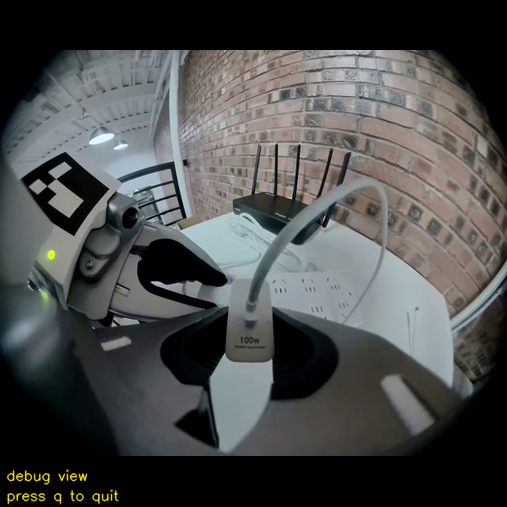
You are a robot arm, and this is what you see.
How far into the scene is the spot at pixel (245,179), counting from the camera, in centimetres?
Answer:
61.9 centimeters
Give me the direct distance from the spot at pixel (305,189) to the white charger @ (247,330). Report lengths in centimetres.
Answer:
49.4 centimeters
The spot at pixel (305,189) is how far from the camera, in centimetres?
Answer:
41.3 centimeters
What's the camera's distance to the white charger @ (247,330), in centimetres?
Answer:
7.3 centimeters
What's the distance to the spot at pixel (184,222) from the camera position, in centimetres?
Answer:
131.0 centimeters
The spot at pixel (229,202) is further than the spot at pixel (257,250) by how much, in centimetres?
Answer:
60.5 centimeters
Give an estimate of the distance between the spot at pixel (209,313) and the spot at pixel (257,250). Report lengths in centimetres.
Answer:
17.2 centimeters
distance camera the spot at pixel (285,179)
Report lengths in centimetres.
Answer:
45.1 centimeters
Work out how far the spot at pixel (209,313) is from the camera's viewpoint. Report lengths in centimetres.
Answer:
7.8 centimeters
